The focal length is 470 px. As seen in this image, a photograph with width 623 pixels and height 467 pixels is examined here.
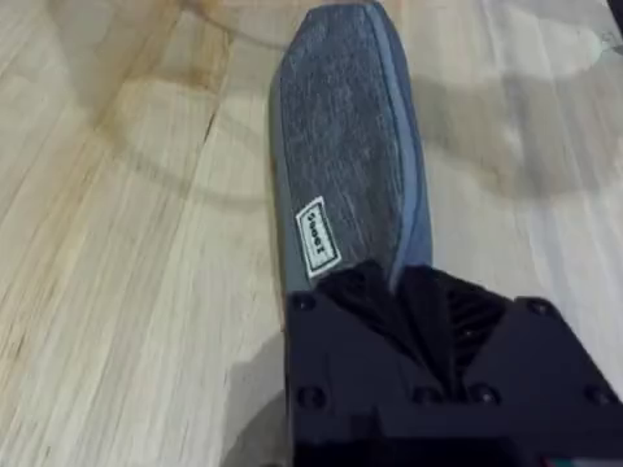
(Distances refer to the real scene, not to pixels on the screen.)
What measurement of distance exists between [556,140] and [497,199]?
0.098 metres

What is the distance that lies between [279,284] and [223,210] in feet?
0.189

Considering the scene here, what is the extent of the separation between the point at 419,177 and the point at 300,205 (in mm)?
63

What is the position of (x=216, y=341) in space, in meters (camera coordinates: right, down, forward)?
(-0.049, 0.056, 0.240)

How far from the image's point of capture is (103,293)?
0.237 meters

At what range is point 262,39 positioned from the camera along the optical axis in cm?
37.6

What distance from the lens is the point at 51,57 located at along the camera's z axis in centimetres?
31.3

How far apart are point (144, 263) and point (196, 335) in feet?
0.163

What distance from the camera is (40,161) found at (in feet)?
0.882

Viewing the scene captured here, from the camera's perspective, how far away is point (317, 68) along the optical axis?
0.244m

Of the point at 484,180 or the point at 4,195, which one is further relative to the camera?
the point at 484,180

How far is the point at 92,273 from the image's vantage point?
0.242 m

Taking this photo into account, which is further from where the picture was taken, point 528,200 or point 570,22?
point 570,22

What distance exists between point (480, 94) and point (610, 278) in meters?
0.175

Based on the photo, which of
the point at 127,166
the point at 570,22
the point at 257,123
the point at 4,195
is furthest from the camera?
the point at 570,22

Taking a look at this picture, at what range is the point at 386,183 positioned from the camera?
0.696 feet

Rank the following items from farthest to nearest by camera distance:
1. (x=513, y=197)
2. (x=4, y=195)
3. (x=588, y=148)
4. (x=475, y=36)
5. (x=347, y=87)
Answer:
(x=475, y=36)
(x=588, y=148)
(x=513, y=197)
(x=4, y=195)
(x=347, y=87)

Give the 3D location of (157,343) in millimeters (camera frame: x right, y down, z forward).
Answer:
(-77, 55, 231)

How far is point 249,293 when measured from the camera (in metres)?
0.259

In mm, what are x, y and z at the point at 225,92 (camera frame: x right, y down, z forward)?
(-62, -101, 336)

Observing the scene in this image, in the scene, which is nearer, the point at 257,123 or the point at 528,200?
the point at 257,123

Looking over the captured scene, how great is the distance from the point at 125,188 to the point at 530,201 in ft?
0.914

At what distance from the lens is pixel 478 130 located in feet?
1.253
